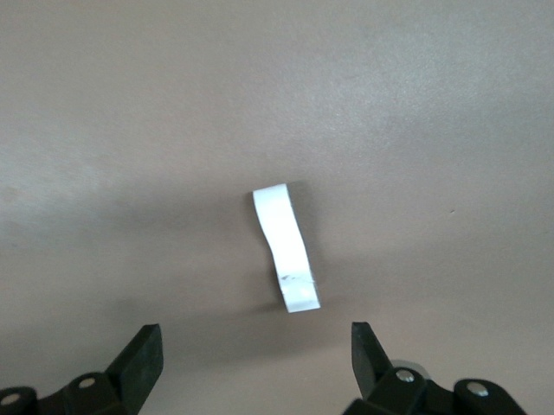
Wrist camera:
What is the distance between the camera and the white bar @ (286, 251)?
Options: 7.2 in | 15.6 in | 3.3 in

7.2 in

In this picture, how far from the camera is the surface at (494, 316)?
Options: 3.9 in | 7.8 in

7.8 in

depth from camera for the surface at (192, 341)
Options: 7.9 in | 4.0 in

7.9 in

the camera and the surface at (311, 392) less than 3.5 in apart?
Options: Yes | No

No

Distance between the white bar @ (286, 251) and the surface at (36, 309) please
Options: 3.5 in | 6.0 in | 2.0 in

6.0 in

